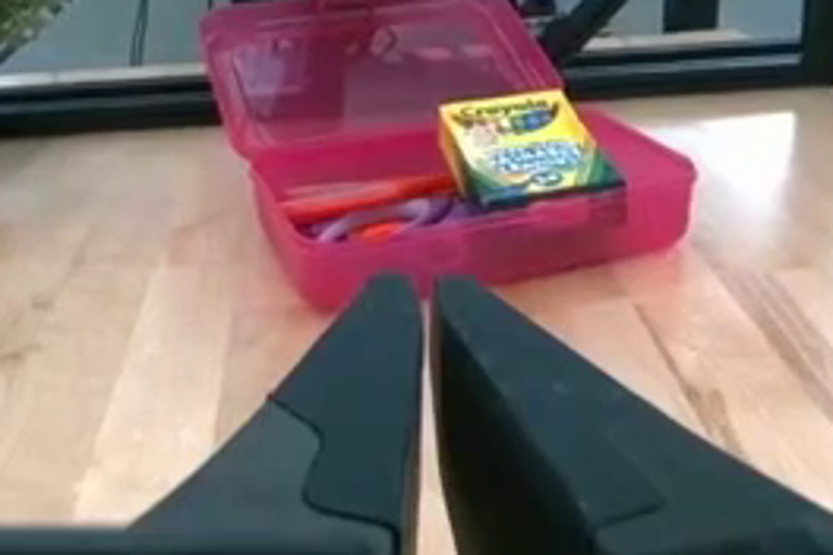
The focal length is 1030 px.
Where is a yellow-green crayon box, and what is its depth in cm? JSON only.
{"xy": [519, 149], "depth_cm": 53.2}
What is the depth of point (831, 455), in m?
0.363
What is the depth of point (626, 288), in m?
0.487
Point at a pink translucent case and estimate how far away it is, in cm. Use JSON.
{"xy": [405, 152], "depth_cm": 60.7}
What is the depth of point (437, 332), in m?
0.095
